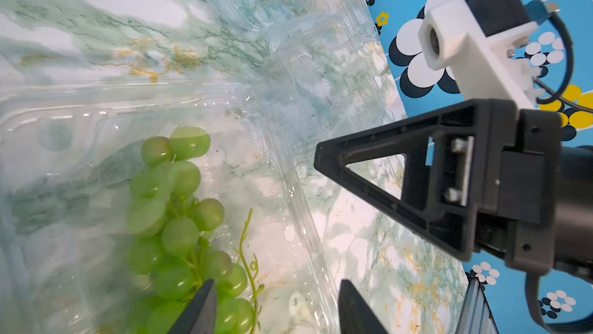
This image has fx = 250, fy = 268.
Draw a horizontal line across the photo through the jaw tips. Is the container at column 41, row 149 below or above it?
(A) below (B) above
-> (B)
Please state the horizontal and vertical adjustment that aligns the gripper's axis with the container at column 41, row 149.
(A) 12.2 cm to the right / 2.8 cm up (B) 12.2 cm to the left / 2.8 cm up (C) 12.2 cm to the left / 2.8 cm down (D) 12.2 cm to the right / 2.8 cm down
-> (B)
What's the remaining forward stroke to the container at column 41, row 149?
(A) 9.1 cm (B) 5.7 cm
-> (B)
